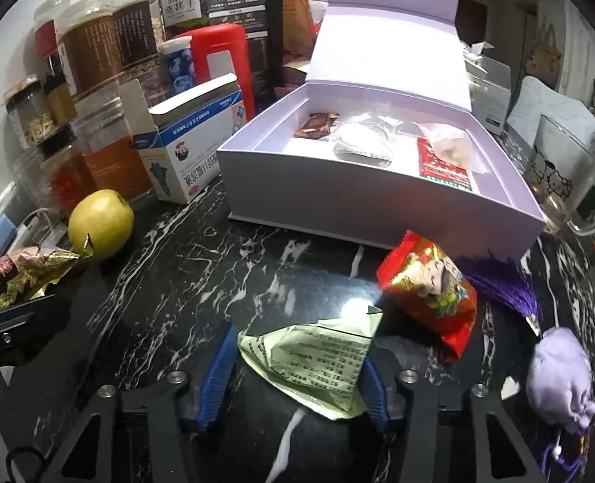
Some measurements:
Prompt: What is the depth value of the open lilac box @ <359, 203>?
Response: Approx. 145 millimeters.

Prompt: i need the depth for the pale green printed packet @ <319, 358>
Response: Approx. 90 millimeters.

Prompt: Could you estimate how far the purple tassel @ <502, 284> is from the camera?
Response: Approx. 128 millimeters.

